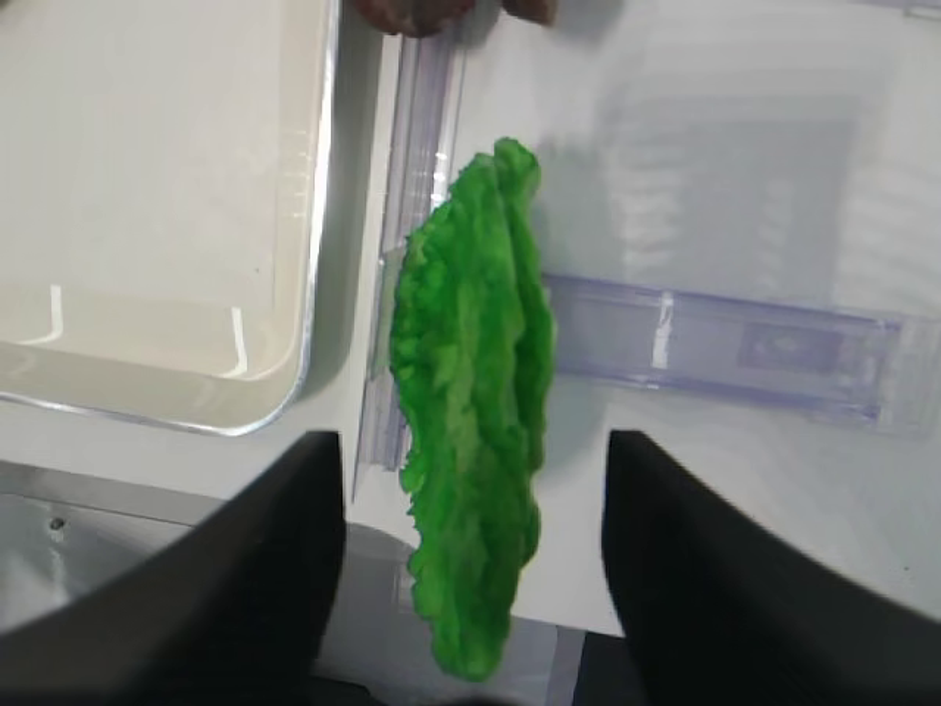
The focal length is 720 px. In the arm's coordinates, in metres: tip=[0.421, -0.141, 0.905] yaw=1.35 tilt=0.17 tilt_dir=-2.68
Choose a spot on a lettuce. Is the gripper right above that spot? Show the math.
Lettuce: pixel (475, 427)
Going straight down, the gripper lands at: (490, 401)
Gap right in the picture ≈ -0.004 m
Gap up in the picture ≈ -0.007 m
Picture right, in the arm's axes = (cos(yaw), sin(yaw)) = (cos(1.35), sin(1.35)) = (0.219, 0.976)
Picture up, in the arm's axes = (-sin(yaw), cos(yaw)) = (-0.976, 0.219)
Move = gap right * picture right + gap up * picture up = -0.004 * (0.219, 0.976) + (-0.007) * (-0.976, 0.219) = (0.006, -0.005) m
New position = tip + move = (0.421, -0.141) + (0.006, -0.005) = (0.427, -0.146) m
Distance to move = sqrt(0.006^2 + (-0.005)^2) = 0.008 m
Lined up (within 0.02 m)? 0.008 < 0.02, so yes
